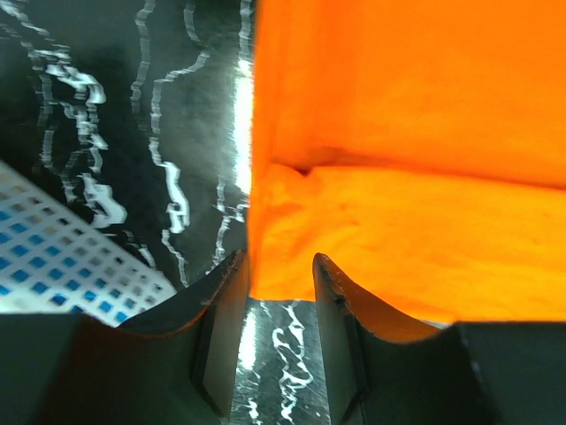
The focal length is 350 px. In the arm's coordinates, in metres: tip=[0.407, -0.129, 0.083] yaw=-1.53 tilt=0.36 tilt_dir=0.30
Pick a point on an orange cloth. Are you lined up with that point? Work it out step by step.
Orange cloth: at (417, 112)
Where the gripper would land: (292, 193)
Gap right in the picture: about 0.063 m
Gap up in the picture: about 0.051 m
Picture right, in the arm's axes = (cos(yaw), sin(yaw)) = (cos(-1.53), sin(-1.53)) = (0.041, -0.999)
Picture up, in the arm's axes = (-sin(yaw), cos(yaw)) = (0.999, 0.041)
Move = gap right * picture right + gap up * picture up = 0.063 * (0.041, -0.999) + 0.051 * (0.999, 0.041) = (0.054, -0.061) m
Goal = tip + move = (0.407, -0.129) + (0.054, -0.061) = (0.461, -0.190) m
Length of the move = sqrt(0.054^2 + (-0.061)^2) = 0.081 m
Lined up (within 0.02 m)? 0.081 >= 0.02, so no
